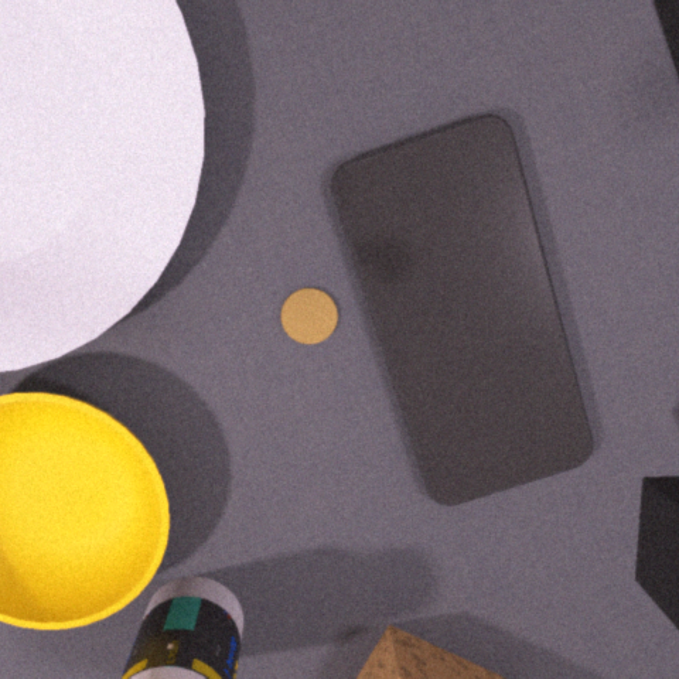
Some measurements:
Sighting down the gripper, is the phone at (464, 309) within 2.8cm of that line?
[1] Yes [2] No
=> [2] No
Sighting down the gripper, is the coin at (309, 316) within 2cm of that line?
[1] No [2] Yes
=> [2] Yes
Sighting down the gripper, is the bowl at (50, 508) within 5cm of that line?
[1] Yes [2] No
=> [2] No
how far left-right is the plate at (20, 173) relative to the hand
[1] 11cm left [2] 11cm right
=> [1] 11cm left
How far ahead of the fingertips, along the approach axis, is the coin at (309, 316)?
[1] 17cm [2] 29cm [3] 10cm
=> [1] 17cm
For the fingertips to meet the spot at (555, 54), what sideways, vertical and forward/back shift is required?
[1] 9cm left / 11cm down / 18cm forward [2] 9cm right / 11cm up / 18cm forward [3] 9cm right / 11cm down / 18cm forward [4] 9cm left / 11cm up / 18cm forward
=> [2] 9cm right / 11cm up / 18cm forward
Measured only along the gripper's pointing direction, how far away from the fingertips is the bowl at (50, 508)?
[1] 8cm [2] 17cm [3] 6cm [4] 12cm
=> [2] 17cm
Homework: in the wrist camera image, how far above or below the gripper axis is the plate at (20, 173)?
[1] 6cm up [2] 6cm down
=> [1] 6cm up
